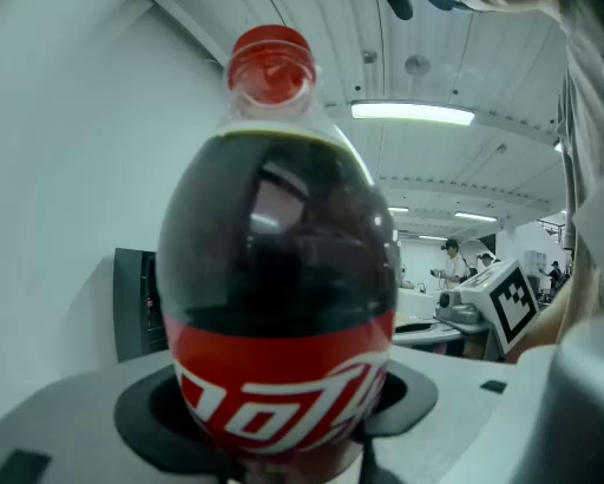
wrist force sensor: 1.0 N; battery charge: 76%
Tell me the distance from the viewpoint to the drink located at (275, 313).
4.9 centimeters.
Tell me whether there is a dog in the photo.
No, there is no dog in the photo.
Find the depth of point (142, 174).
78.9 centimeters.
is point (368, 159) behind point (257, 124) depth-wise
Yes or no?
Yes.
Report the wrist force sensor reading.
1.0 N
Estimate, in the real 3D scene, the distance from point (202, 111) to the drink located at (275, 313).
175.4 centimeters.
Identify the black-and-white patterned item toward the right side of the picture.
It is a white block with a square black-and-white marker on it.
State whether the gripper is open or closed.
Closed around a bottle
